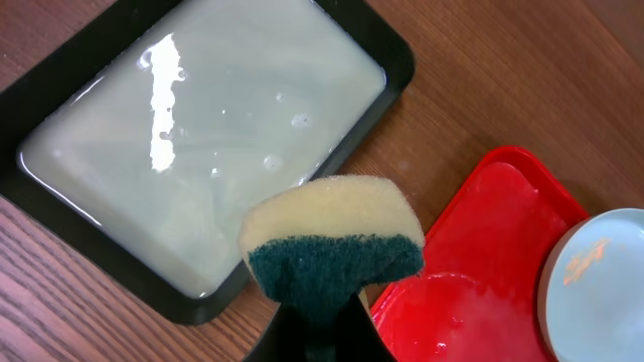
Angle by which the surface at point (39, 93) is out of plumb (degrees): 8°
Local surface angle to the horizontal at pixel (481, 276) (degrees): 1°
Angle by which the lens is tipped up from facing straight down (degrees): 16°
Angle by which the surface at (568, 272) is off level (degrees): 11°
